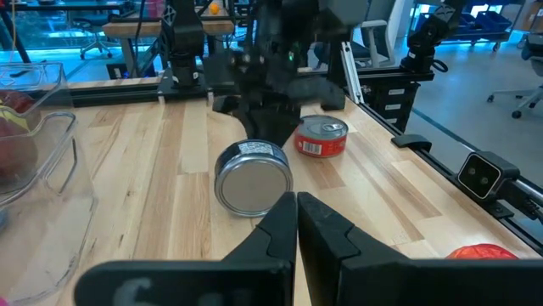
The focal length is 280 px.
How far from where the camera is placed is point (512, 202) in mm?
304

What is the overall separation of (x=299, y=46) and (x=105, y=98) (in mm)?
490

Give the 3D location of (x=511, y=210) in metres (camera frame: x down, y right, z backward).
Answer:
(0.065, 0.284, -0.324)

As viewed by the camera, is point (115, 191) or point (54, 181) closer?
point (54, 181)

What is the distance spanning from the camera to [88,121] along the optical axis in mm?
528

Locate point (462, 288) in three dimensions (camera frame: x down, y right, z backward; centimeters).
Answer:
(1.8, 2.5, -3.6)

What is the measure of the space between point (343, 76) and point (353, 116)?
0.522 feet

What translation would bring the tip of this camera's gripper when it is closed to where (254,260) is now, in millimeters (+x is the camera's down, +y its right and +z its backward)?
(3, -14, 52)

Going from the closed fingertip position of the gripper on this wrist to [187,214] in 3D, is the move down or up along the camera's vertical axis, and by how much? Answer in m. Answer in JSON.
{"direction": "down", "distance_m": 0.049}

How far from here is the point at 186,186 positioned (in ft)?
1.189

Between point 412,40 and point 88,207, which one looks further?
point 412,40

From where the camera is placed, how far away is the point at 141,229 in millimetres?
301

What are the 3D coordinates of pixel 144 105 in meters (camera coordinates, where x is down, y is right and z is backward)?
(-0.108, -0.278, -0.592)

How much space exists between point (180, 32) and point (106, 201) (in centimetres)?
35.7

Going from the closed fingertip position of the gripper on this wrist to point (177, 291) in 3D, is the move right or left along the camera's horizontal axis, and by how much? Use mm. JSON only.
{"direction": "left", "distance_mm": 23}

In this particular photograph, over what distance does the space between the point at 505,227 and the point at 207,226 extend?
0.330 meters

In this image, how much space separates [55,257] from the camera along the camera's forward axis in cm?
23.9

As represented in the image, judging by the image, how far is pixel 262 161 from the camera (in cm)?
27.4

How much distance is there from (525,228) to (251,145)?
311 millimetres

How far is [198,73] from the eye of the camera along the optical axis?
2.139 ft

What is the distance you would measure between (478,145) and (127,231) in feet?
7.851

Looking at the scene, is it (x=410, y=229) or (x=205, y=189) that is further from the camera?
(x=205, y=189)

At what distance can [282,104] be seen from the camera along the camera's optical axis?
305 millimetres

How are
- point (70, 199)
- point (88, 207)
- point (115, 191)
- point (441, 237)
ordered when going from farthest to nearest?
point (115, 191) → point (88, 207) → point (441, 237) → point (70, 199)

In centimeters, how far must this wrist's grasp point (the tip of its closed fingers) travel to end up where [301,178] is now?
26.8

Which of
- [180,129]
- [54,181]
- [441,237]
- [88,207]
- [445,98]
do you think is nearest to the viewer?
[54,181]

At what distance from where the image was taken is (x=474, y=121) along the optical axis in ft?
7.675
